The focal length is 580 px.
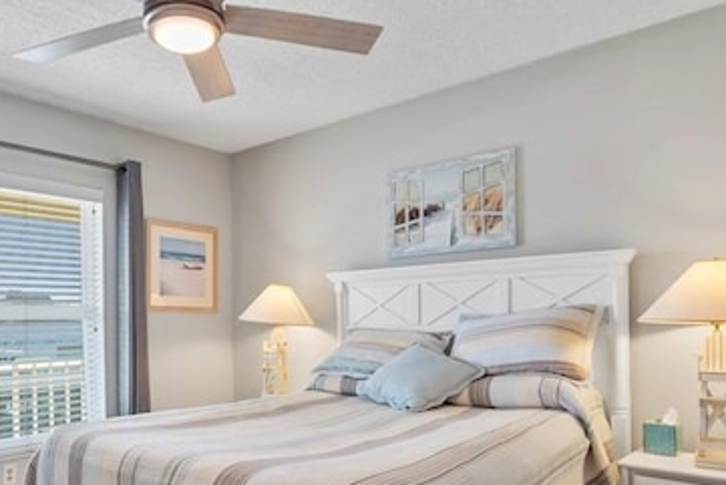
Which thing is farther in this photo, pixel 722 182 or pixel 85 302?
pixel 85 302

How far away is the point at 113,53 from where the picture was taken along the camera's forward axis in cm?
292

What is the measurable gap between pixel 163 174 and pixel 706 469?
3608 mm

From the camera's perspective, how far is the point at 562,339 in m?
2.75

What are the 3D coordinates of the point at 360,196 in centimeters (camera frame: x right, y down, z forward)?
(-4, -30, 402)

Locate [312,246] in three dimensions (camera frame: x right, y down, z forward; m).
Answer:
(-0.38, 0.04, 4.21)

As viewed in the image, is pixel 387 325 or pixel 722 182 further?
pixel 387 325

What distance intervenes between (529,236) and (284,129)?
1.90m

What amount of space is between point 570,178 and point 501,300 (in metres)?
0.72

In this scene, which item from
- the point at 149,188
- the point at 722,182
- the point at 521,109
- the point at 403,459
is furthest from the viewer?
the point at 149,188

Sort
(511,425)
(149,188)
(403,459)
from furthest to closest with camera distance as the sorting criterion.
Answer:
(149,188) > (511,425) > (403,459)

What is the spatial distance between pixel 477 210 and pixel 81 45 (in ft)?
7.45

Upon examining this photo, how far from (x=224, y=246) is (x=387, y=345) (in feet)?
6.38

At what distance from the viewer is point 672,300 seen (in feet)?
8.05

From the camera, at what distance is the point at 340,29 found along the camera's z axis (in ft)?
6.89

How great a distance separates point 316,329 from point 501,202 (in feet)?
4.98

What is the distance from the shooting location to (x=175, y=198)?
4259 mm

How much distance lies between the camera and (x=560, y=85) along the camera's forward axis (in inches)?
131

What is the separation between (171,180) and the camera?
4248 mm

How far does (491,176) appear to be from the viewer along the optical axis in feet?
11.5

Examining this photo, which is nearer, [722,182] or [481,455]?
[481,455]

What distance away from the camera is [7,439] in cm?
307

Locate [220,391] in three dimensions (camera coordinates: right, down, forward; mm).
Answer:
(-1144, 1187, 4394)
